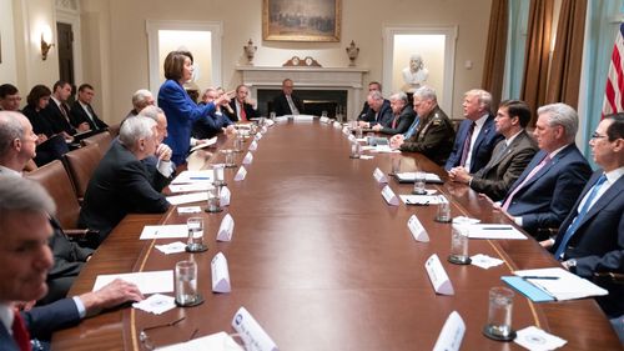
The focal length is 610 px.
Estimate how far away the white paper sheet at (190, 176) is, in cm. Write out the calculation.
Opposite edges: (173, 179), (213, 177)
Real span ≈ 24.4 cm
Span in pixels = sqrt((213 - 173)^2 + (179 - 177)^2) = 40 px
Distance = focal length * real span / span in pixels = 610 * 24.4 / 40 = 372.1 cm
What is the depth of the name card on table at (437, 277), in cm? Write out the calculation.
Opposite edges: (430, 255), (447, 295)
Real span ≈ 13.7 cm
Span in pixels = sqrt((447 - 430)^2 + (295 - 255)^2) = 43 px
Distance = focal length * real span / span in pixels = 610 * 13.7 / 43 = 194.3 cm
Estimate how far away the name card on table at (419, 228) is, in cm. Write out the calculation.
Opposite edges: (410, 215), (427, 242)
Real span ≈ 12.4 cm
Span in pixels = sqrt((427 - 410)^2 + (242 - 215)^2) = 32 px
Distance = focal length * real span / span in pixels = 610 * 12.4 / 32 = 236.4 cm
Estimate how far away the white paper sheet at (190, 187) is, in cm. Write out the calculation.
Opposite edges: (169, 189), (212, 185)
Real span ≈ 24.3 cm
Span in pixels = sqrt((212 - 169)^2 + (189 - 185)^2) = 43 px
Distance = focal length * real span / span in pixels = 610 * 24.3 / 43 = 344.7 cm
